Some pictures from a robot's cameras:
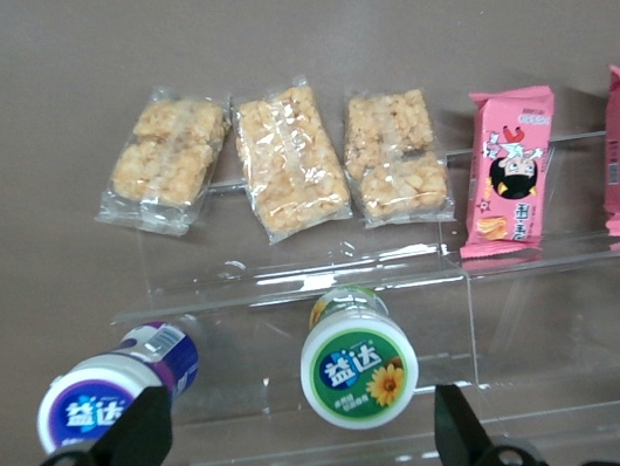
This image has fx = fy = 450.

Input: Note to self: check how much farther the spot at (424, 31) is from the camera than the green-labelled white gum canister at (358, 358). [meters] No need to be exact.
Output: about 0.15 metres
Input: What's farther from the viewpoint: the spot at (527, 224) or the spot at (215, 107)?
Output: the spot at (215, 107)
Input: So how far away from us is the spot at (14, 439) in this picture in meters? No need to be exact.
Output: about 0.40 metres
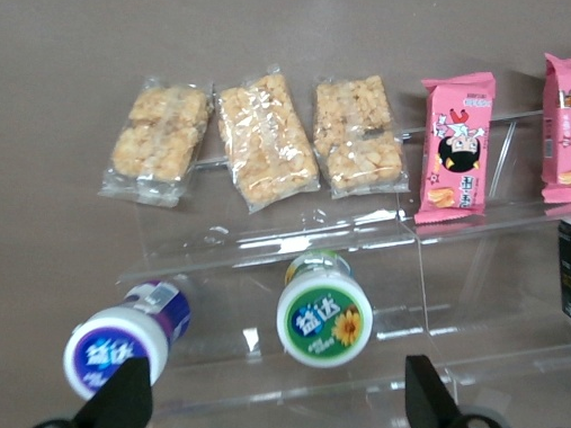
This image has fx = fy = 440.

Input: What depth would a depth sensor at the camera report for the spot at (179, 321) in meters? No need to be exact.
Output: about 0.31 metres
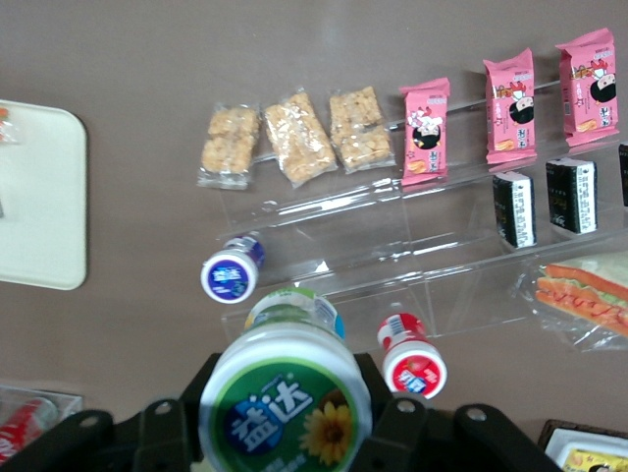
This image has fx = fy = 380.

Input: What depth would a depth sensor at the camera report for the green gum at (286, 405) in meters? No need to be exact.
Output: about 0.12 metres
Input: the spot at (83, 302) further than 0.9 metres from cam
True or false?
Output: false
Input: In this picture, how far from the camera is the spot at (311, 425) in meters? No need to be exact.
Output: about 0.12 metres
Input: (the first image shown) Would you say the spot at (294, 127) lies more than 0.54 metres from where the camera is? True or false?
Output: false
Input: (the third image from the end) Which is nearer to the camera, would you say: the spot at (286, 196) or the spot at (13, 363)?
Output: the spot at (286, 196)
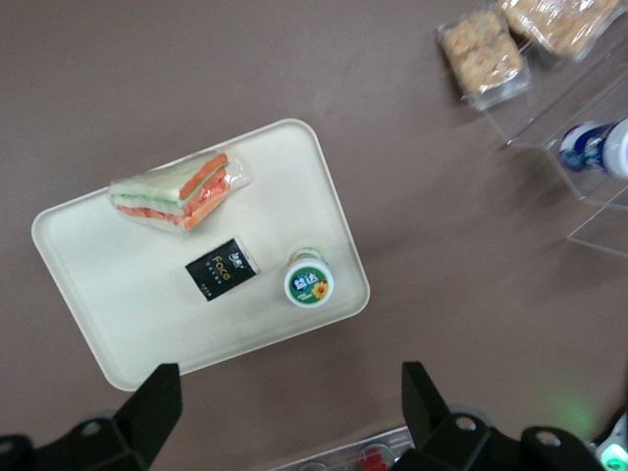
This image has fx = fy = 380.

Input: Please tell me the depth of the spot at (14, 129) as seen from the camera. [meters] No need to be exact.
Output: about 0.46 metres
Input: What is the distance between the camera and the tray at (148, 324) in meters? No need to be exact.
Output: about 0.51 metres
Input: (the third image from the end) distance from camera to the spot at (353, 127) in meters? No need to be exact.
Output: about 0.36 metres
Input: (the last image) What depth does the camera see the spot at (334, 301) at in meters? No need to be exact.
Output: about 0.51 metres
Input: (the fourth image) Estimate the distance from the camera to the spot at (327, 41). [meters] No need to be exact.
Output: about 0.45 metres
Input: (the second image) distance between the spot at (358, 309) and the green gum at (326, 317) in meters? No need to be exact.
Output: about 0.02 metres
